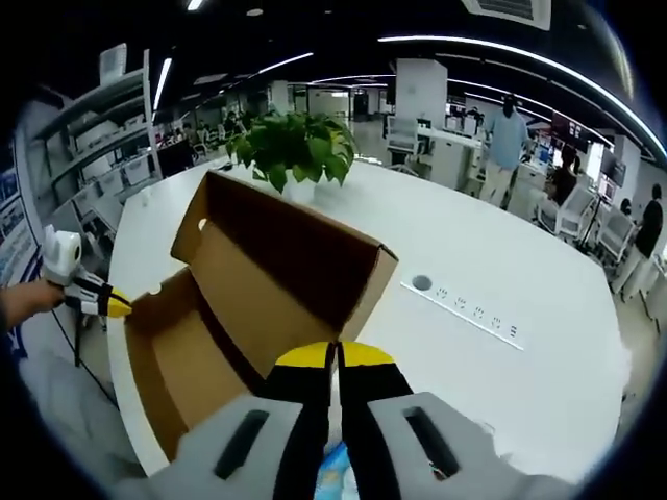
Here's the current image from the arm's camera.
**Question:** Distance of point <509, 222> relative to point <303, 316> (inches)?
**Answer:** About 30 inches.

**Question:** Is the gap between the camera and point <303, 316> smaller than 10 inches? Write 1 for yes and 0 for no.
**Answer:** 1

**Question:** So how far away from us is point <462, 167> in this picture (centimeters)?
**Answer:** The camera is 249 centimeters from point <462, 167>.

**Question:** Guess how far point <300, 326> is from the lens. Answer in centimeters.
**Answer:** About 16 centimeters from the camera.

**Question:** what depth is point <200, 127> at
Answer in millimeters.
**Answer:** Around 4427 millimeters.

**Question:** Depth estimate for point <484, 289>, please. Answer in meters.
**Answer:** Roughly 0.37 meters from the viewpoint.

